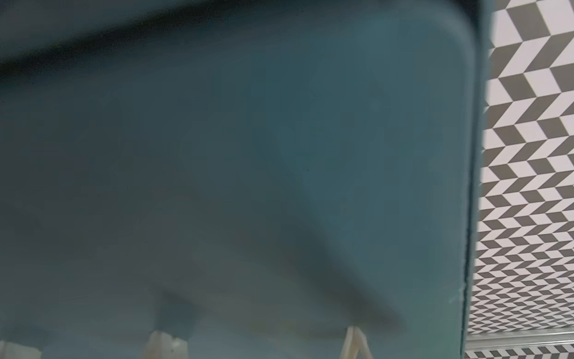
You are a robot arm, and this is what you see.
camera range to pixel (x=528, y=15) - 198 millimeters
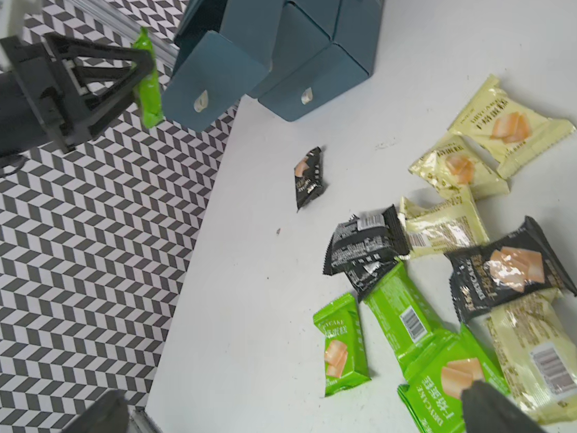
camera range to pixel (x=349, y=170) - 435 millimeters
